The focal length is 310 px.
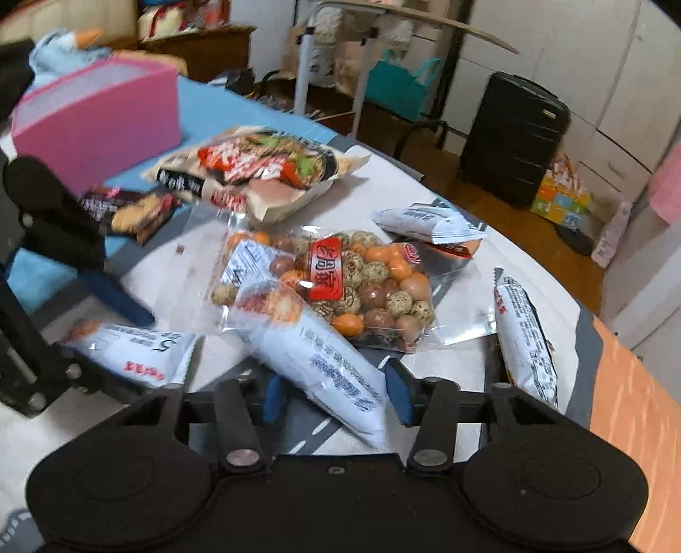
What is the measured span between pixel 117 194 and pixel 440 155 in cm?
148.1

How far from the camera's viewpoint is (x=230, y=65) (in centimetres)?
101.9

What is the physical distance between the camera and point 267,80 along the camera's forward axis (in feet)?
5.131

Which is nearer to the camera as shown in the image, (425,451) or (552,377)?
(425,451)

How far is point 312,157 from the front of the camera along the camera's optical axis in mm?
259

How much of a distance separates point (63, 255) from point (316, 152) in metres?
0.224

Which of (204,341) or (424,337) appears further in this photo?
(424,337)

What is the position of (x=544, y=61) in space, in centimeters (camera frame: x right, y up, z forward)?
(88.4, 99.1, 84.1)

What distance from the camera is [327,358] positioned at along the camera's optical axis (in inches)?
4.97

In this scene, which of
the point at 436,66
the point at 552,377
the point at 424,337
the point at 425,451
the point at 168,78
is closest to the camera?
the point at 425,451

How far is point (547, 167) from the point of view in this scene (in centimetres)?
100.6

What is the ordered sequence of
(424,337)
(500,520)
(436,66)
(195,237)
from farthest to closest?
(436,66) → (195,237) → (424,337) → (500,520)

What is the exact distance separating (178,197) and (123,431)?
0.829 ft

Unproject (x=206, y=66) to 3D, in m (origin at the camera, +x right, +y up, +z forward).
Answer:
(-0.514, 0.920, 0.952)

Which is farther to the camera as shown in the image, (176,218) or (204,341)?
(176,218)

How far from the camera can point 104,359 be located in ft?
0.446

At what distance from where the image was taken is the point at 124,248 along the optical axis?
0.217m

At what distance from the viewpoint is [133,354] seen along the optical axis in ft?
0.468

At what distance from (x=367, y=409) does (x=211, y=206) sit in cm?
19.8

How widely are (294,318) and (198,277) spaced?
0.377 feet

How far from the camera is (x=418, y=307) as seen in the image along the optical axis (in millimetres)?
185

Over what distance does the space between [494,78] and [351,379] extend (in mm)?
1322

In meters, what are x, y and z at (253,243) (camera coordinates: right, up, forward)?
(-0.054, 0.035, 0.205)
